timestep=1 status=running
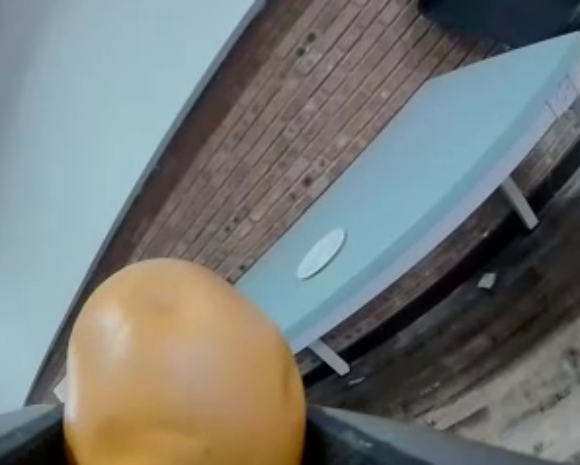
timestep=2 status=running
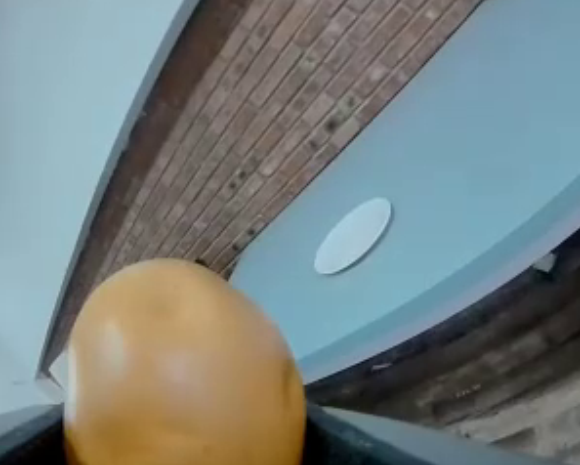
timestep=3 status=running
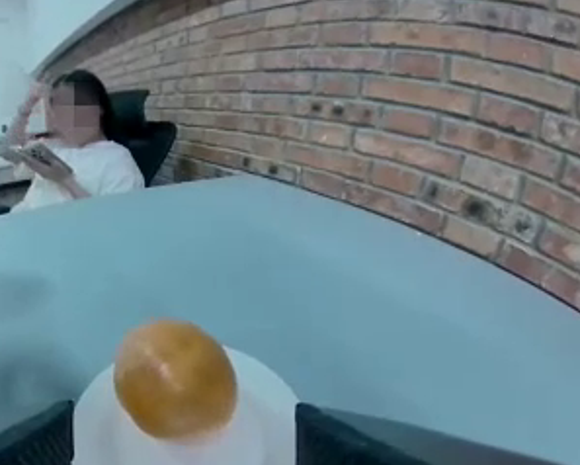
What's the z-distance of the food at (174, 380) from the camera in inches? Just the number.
4.8

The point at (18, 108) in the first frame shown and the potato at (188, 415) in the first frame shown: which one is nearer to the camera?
potato at (188, 415) in the first frame shown

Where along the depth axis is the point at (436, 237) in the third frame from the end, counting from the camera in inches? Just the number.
21.0

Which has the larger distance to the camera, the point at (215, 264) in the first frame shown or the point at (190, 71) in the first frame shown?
point at (215, 264) in the first frame shown

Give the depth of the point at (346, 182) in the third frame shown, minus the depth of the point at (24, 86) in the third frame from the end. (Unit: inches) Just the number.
-11.6

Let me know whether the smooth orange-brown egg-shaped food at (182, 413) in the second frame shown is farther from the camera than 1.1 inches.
Yes.

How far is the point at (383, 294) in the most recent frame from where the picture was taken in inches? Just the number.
15.2

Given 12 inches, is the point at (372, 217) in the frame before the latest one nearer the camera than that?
No.

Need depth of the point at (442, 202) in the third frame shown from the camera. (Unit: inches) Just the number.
24.4

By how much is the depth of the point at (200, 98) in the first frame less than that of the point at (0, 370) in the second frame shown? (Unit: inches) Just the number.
30.9

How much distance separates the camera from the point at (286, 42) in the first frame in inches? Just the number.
44.8

